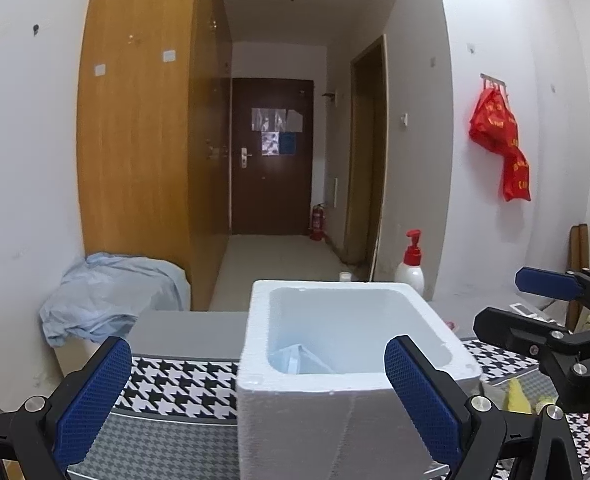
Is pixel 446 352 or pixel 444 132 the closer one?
pixel 446 352

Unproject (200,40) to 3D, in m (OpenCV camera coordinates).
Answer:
(-0.469, -1.070, 1.330)

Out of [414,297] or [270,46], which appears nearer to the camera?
[414,297]

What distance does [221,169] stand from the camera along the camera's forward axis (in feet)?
9.167

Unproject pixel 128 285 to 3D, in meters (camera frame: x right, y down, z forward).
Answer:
(-0.689, 0.189, 1.134)

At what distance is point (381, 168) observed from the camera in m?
2.314

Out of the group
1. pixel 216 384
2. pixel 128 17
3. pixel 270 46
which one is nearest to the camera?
pixel 216 384

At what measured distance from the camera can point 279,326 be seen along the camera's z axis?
324 millimetres

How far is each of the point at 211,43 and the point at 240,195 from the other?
2281 millimetres

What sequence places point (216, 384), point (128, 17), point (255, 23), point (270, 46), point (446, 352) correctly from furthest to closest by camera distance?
1. point (270, 46)
2. point (255, 23)
3. point (128, 17)
4. point (216, 384)
5. point (446, 352)

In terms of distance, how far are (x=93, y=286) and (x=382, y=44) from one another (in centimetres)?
241.5

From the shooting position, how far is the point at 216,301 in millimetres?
2163

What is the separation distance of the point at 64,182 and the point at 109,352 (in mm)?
1444

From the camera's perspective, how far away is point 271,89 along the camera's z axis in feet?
11.659

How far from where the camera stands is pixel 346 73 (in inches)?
111.61

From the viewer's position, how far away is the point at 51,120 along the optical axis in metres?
0.930

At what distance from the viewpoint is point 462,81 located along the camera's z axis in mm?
1241

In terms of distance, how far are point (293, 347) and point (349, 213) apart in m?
2.732

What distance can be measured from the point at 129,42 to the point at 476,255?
2.089 metres

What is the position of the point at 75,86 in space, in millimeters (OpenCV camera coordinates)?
(-1031, -764, 1061)

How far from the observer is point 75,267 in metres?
1.197

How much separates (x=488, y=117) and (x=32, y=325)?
2.218 m

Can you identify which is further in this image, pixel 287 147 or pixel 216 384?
pixel 287 147
